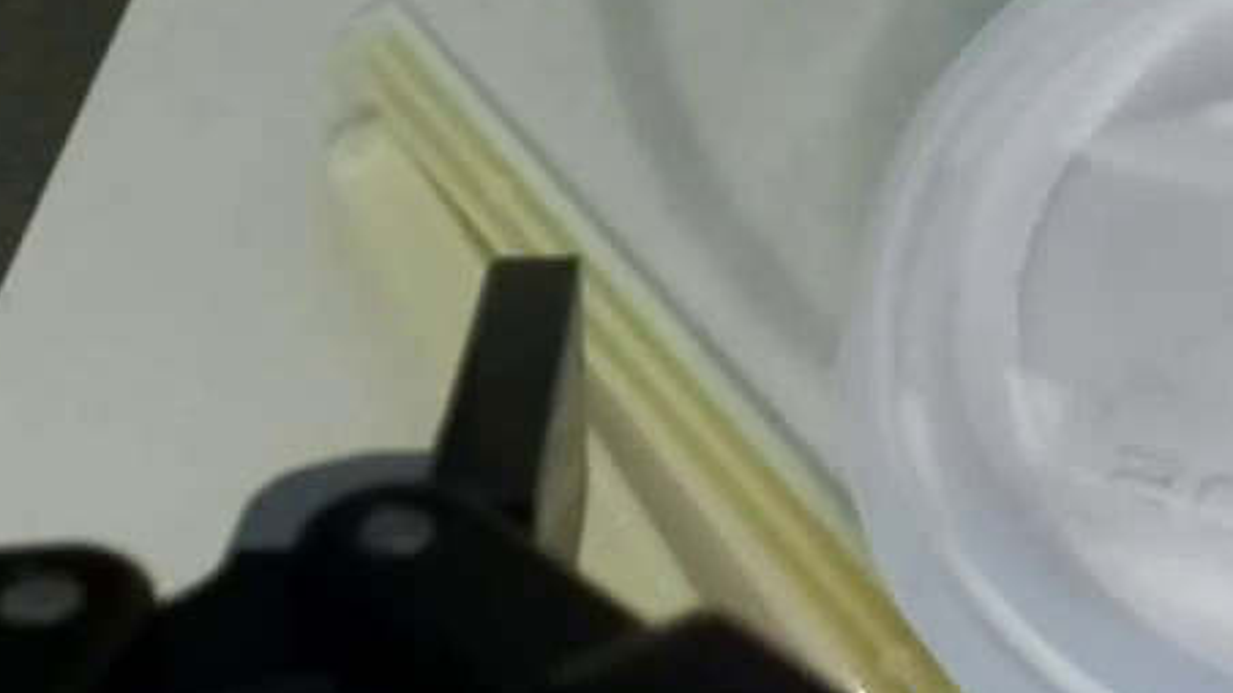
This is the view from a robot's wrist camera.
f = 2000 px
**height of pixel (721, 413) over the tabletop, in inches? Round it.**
Around 0 inches

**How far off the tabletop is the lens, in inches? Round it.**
Around 8 inches

